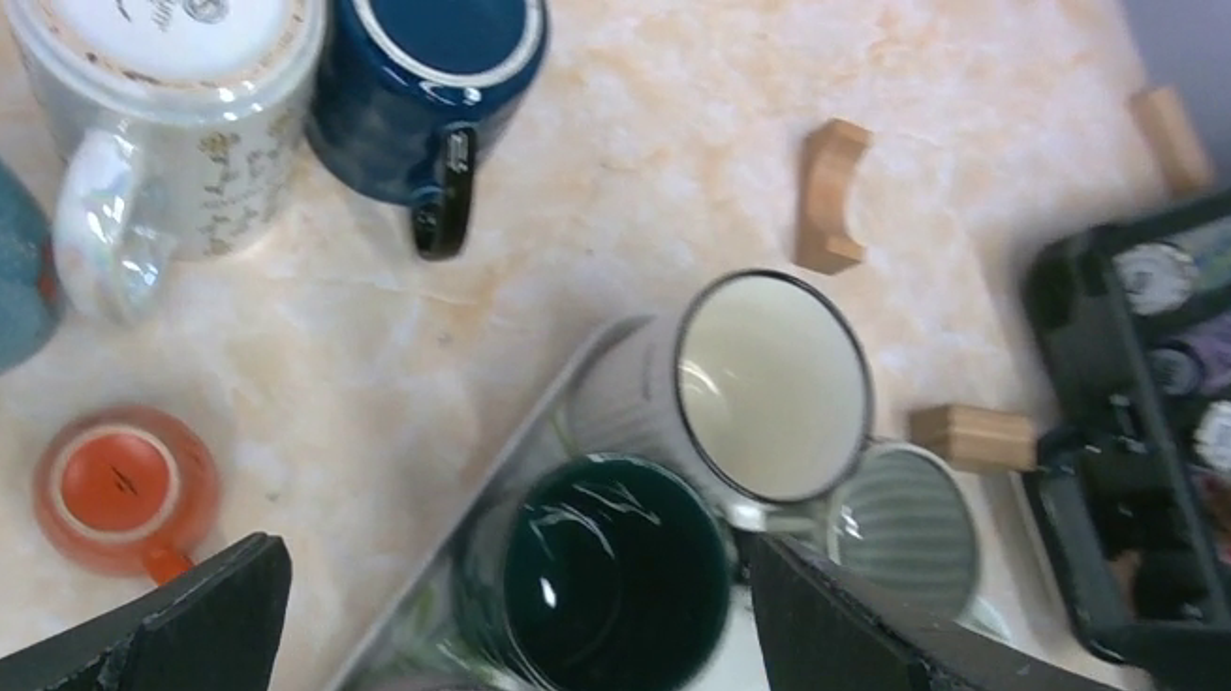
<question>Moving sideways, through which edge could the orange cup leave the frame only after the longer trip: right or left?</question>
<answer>right</answer>
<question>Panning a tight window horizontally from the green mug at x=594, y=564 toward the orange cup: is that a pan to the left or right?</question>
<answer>left</answer>
